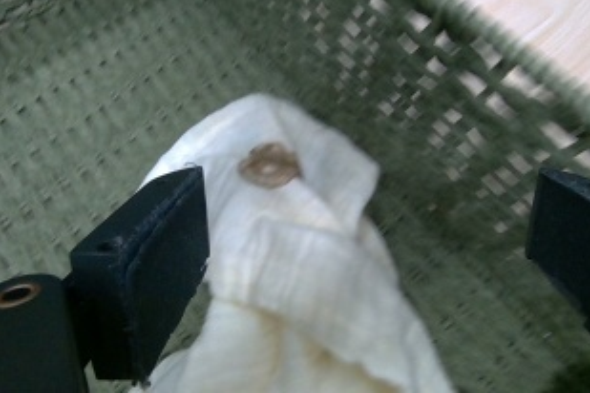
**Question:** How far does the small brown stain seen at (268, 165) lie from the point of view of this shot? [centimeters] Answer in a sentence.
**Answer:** Looking through the camera, the small brown stain seen at (268, 165) is about 19.6 cm away.

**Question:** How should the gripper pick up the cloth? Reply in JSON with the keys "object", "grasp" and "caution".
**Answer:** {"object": "white cloth", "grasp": "close the jaws on a raised fold and lift straight up", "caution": "avoid catching the basket weave"}

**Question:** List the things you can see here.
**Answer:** A white cloth with a brown mark, a green woven basket, black gripper jaws and a bit of pale surface outside the basket.

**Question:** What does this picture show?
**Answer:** A crumpled white cloth with a brown mark on it lies in a green woven basket, between the black jaws of a gripper.

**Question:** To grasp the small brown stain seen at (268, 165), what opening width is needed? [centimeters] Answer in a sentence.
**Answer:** The real-world width of the small brown stain seen at (268, 165) is close to 2.6 cm.

